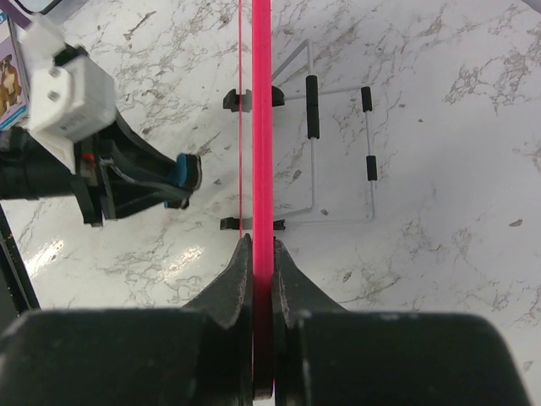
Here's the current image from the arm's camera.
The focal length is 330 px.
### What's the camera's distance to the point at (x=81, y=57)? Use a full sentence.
The depth at the point at (x=81, y=57) is 209 millimeters.

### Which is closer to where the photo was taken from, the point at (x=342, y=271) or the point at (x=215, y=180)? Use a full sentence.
In the comparison between the point at (x=342, y=271) and the point at (x=215, y=180), the closer to the camera is the point at (x=342, y=271).

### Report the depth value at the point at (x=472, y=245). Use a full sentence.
The depth at the point at (x=472, y=245) is 329 millimeters.

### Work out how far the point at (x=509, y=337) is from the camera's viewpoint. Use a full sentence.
The camera sees the point at (x=509, y=337) at a depth of 305 millimeters.

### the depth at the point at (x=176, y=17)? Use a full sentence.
From the lens, the point at (x=176, y=17) is about 491 millimeters away.

